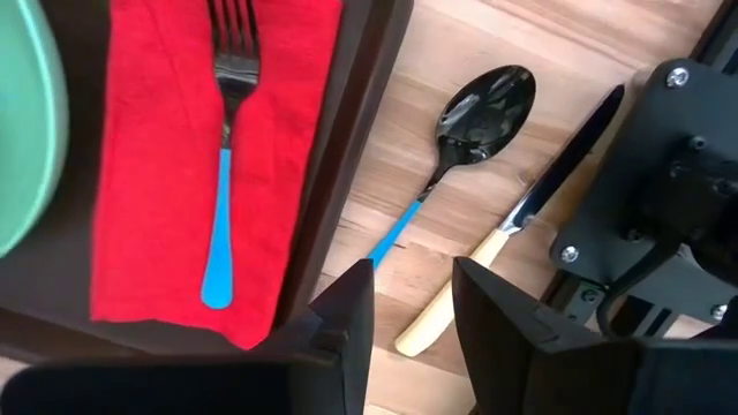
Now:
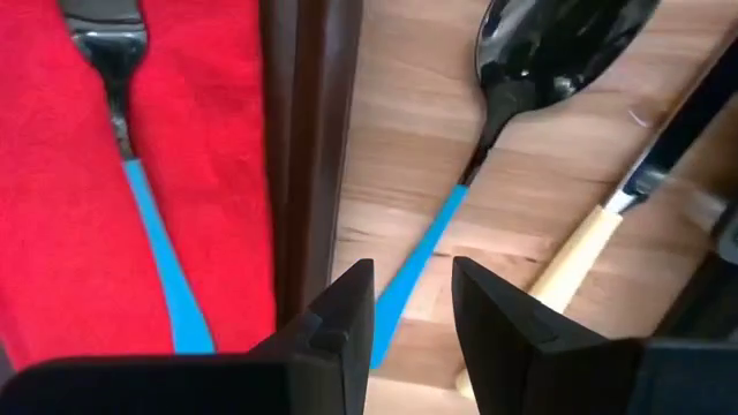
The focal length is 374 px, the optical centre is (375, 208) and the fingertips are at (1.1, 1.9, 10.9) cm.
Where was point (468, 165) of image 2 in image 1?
[423, 190]
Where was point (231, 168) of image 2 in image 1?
[284, 166]
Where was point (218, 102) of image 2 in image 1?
[290, 126]
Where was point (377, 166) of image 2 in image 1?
[370, 182]
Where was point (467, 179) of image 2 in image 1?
[421, 198]
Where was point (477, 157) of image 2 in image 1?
[430, 186]
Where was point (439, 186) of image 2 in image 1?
[405, 200]
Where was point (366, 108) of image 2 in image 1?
[371, 147]
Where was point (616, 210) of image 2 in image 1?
[508, 233]
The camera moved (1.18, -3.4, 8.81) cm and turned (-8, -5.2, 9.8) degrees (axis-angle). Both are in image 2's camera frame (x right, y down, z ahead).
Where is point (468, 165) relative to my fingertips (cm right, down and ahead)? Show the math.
Match in image 1: (423, 190)
Lens distortion: small
With the camera's turn undone = (423, 190) rotated by (8, 5.2, -9.8) degrees = (451, 125)
Shift in y = 125 − 165 = -40 px
Pixels from centre = 125 − 208 = -83 px
Depth = (focal length × move down − pixels from centre × move ahead) / shift = (374 × (-3.4) − (-83) × 8.81) / (-40) = (-1271.6 − (-731.23)) / (-40) = -540.37 / (-40) = 13.5 cm
Right of the camera = (x − centre x) × depth / focal length = (468 − 375) × 13.5 / 374 = 3.4 cm
Down from the camera = (y − centre y) × depth / focal length = (165 − 208) × 13.5 / 374 = -1.6 cm
From the fingertips = (right, down, depth) − fingertips = (3.4, -1.6, 13.5) − (1.1, 1.9, 10.9) = (2.3, -3.5, 2.6) cm
If I closed now, would that point be between the fingertips? no
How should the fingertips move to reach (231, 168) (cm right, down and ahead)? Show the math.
Match in image 1: (284, 166)
Lens distortion: small
With the camera's turn undone = (284, 166) rotated by (8, 5.2, -9.8) degrees = (307, 127)
Shift in x = 307 − 231 = 76 px
Pixels from centre = 307 − 375 = -68 px
Depth = (focal length × move right − pixels from centre × move ahead) / shift = (374 × 1.18 − (-68) × 8.81) / 76 = (441.32 − (-599.08)) / 76 = 1040.4 / 76 = 13.7 cm
Right of the camera = (x − centre x) × depth / focal length = (231 − 375) × 13.7 / 374 = -5.3 cm
Down from the camera = (y − centre y) × depth / focal length = (168 − 208) × 13.7 / 374 = -1.5 cm
From the fingertips = (right, down, depth) − fingertips = (-5.3, -1.5, 13.7) − (1.1, 1.9, 10.9) = (-6.4, -3.4, 2.8) cm
If I closed now, would that point be between the fingertips? no
